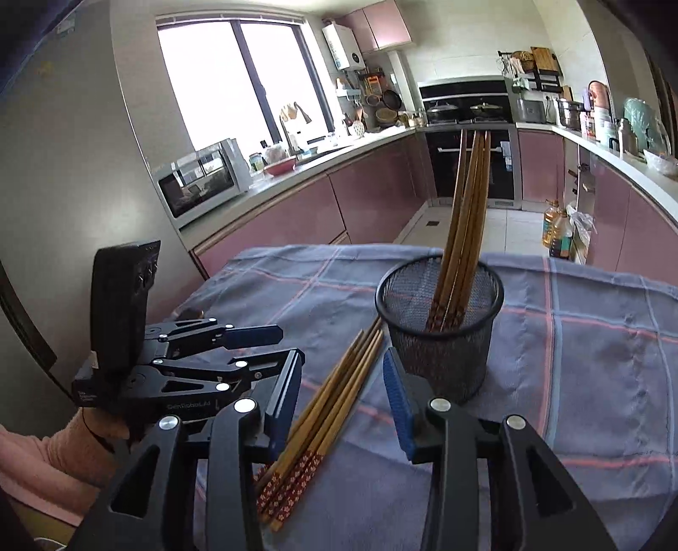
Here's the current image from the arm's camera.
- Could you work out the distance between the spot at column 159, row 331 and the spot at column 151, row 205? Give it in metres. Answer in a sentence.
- They're about 0.502 meters apart.
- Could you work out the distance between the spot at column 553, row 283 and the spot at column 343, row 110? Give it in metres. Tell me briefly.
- Close to 2.366 meters.
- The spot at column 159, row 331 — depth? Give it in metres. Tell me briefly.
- Estimated at 0.181 meters.
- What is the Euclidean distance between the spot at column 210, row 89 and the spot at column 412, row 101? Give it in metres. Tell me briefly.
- Looks like 1.970 meters.
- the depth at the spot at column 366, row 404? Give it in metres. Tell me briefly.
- Estimated at 0.216 meters.
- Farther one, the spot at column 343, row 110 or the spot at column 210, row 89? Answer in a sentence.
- The farther one is the spot at column 343, row 110.
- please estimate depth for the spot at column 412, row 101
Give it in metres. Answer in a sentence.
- It's roughly 2.073 meters from the lens.
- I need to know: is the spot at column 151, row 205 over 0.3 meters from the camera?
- yes
